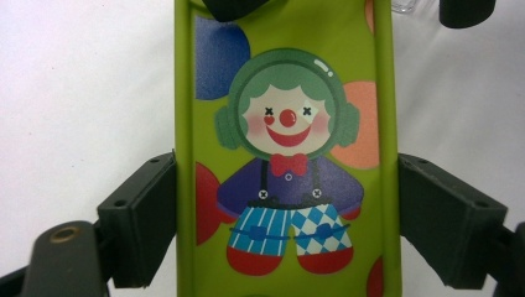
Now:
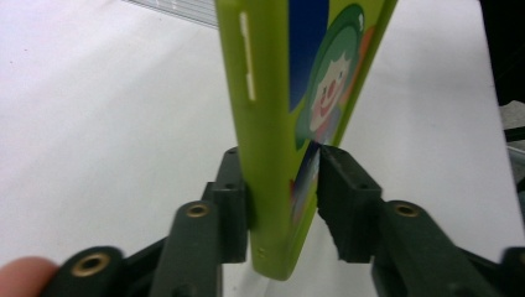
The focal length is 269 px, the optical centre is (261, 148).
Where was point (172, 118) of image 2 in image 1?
hidden
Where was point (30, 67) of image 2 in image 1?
[117, 11]
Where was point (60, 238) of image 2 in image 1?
[131, 155]
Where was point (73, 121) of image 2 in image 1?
[146, 62]
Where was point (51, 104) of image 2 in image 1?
[131, 45]
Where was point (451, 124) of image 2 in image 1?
out of view
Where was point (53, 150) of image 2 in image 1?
[130, 85]
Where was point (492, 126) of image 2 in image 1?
out of view
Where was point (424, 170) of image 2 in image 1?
[486, 145]
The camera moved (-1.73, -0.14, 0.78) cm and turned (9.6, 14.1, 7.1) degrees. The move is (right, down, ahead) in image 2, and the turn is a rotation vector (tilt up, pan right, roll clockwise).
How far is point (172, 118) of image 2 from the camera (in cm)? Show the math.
Match in image 1: hidden, so can't triangulate
Depth ~ 19.0 cm
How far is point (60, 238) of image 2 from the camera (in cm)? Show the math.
Match in image 1: (131, 155)
Lens distortion: small
With the camera's turn undone = (131, 155) rotated by (-9.6, -14.1, -7.1) degrees = (37, 230)
Parallax in x = 37 - 60 = -23 px
Pixels from centre = 37 - 261 = -224 px
Depth = (focal length * move right - pixels from centre * move ahead) / parallax = (269 * (-1.73) - (-224) * 0.78) / (-23) = (-465.37 - (-174.72)) / (-23) = -290.65 / (-23) = 12.6 cm
